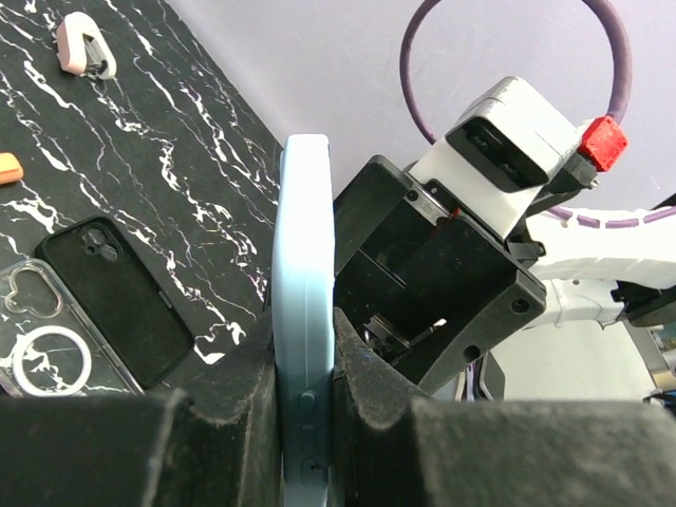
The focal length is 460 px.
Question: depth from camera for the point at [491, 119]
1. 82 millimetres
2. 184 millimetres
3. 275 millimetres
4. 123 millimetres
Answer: 2. 184 millimetres

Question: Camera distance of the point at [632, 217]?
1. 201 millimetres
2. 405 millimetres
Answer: 2. 405 millimetres

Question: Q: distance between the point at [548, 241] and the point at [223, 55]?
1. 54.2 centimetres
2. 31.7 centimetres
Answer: 1. 54.2 centimetres

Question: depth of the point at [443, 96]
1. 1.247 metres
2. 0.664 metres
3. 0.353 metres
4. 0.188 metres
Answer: 2. 0.664 metres

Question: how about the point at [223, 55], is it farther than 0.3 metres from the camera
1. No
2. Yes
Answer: 2. Yes

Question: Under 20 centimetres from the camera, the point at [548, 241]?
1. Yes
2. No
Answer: 2. No

